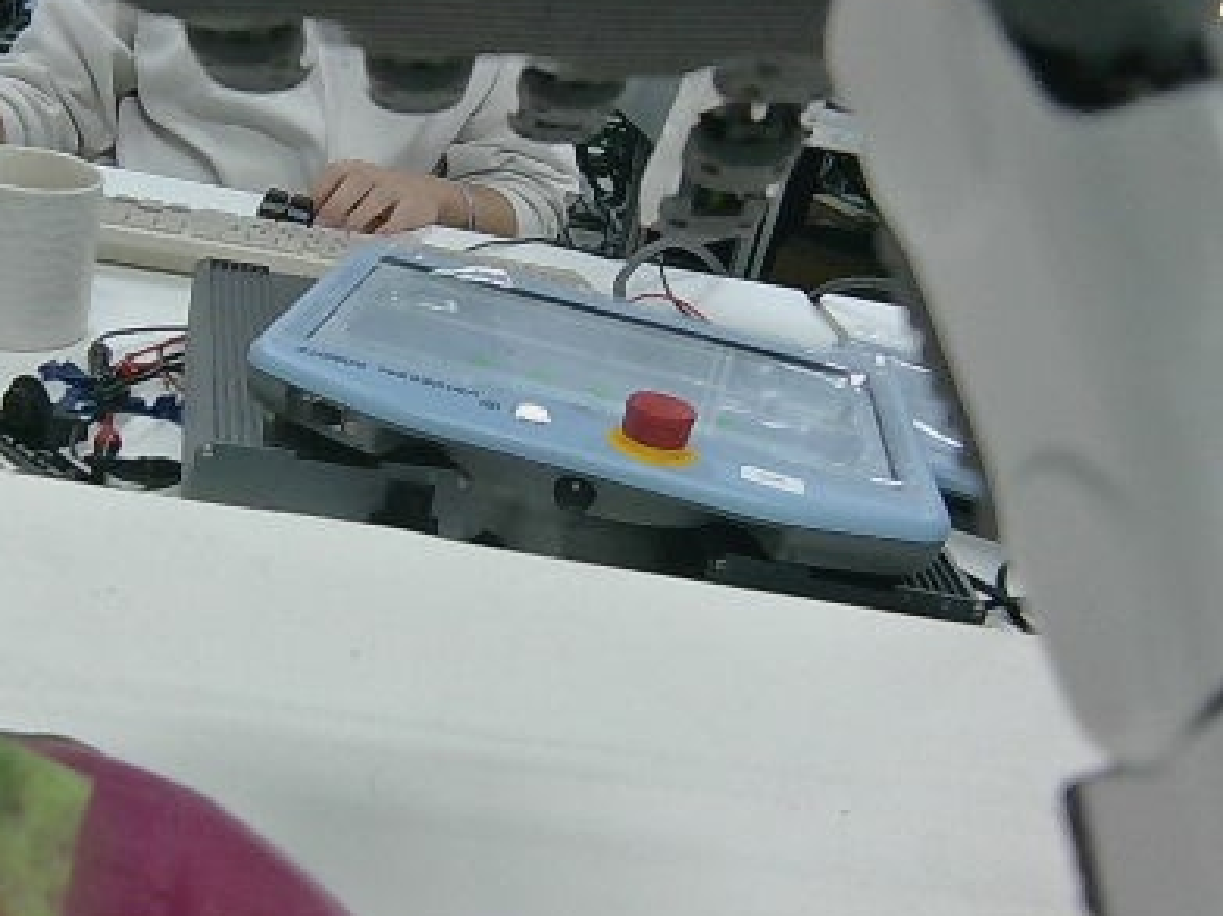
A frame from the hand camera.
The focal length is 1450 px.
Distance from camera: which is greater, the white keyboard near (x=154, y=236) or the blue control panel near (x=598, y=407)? white keyboard
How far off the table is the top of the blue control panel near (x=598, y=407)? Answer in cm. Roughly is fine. 4
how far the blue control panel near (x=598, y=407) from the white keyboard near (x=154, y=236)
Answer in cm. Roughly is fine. 43
